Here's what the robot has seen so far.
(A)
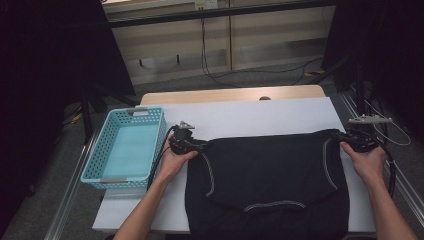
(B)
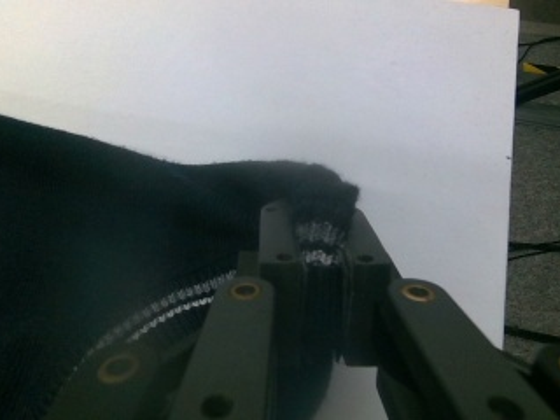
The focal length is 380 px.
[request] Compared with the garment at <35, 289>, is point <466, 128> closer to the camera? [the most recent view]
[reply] No.
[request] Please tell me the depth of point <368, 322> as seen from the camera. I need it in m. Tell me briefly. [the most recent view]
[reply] 0.083 m.
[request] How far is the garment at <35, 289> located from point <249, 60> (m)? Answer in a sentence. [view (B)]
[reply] I get 0.158 m.
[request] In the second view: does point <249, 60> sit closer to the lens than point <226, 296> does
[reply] No.
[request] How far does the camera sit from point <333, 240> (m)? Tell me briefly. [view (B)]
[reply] 0.095 m or so.
